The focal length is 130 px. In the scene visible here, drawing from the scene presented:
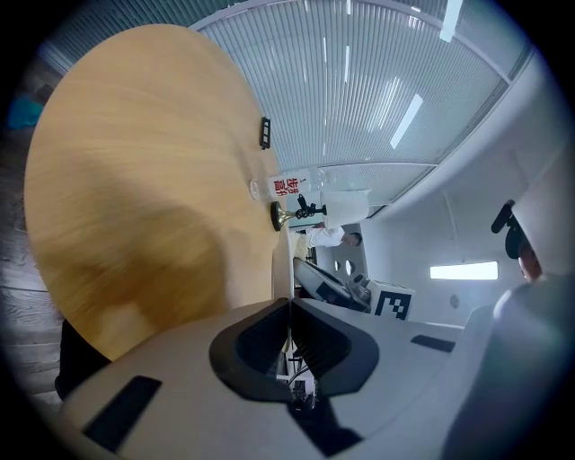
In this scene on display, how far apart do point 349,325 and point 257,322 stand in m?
0.05

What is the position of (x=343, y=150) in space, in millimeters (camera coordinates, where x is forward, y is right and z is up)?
(826, 390, 551)

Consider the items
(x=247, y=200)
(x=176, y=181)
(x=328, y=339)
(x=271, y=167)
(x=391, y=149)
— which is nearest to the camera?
(x=328, y=339)

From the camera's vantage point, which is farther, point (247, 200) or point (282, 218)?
point (282, 218)

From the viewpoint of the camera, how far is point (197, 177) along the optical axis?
0.532 ft

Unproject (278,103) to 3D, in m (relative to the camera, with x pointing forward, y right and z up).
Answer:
(0.540, -0.047, 0.638)

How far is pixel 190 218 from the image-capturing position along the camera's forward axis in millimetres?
153

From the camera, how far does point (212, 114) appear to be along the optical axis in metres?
0.17

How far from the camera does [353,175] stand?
1065mm

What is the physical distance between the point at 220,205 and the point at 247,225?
0.369 feet

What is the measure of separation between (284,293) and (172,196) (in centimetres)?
15.8

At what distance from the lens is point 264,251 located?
445mm

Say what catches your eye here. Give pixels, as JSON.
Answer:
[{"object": "plate", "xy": [290, 269]}]

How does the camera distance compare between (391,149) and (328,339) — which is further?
(391,149)

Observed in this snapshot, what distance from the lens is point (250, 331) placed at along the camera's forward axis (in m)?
0.06

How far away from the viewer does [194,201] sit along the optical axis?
0.16 meters

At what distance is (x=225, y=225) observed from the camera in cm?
23.4

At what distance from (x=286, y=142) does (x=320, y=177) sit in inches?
25.37
